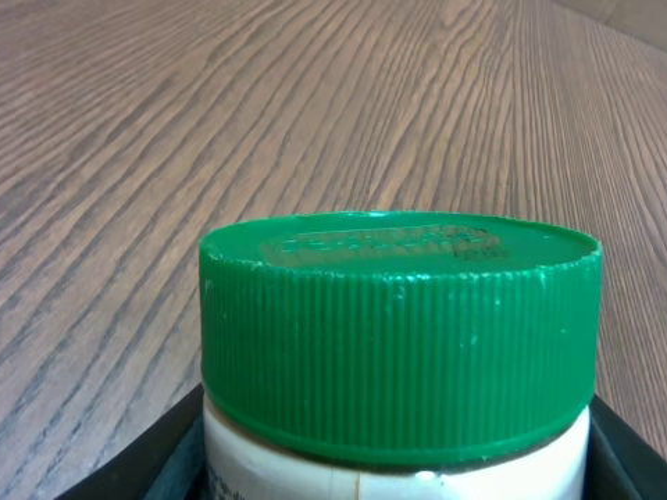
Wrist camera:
The z-distance from the camera to point (652, 146) is 13 inches.
Looking through the camera, point (389, 124) is about 10 inches away.
Comparing point (249, 99) and point (637, 449), the smaller distance from the camera belongs to point (637, 449).
Point (167, 378) has a depth from the camera of 5 inches.
Point (249, 99) and point (652, 146) are 12 inches apart.
The distance between the lens and point (184, 350) is 6 inches.
Going straight from point (637, 449) to point (184, 350) covers 5 inches.
A string stretched from point (210, 288) to point (167, 378) would measure 3 inches.
